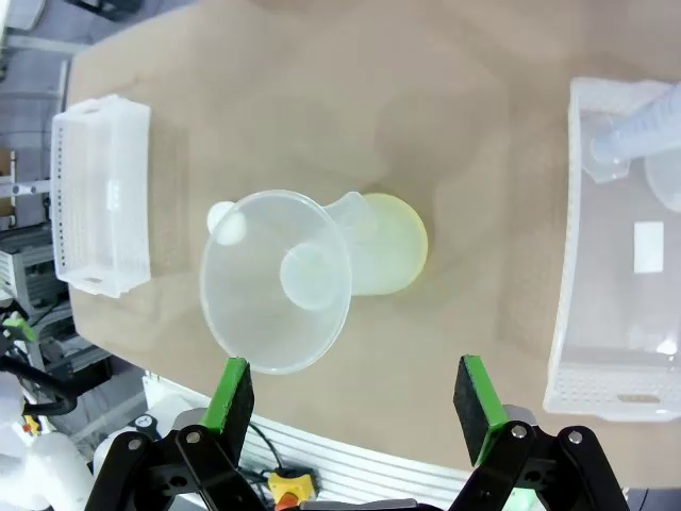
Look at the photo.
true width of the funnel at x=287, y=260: 8.4 centimetres
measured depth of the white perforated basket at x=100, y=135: 55.8 centimetres
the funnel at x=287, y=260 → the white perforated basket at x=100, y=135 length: 53.1 centimetres
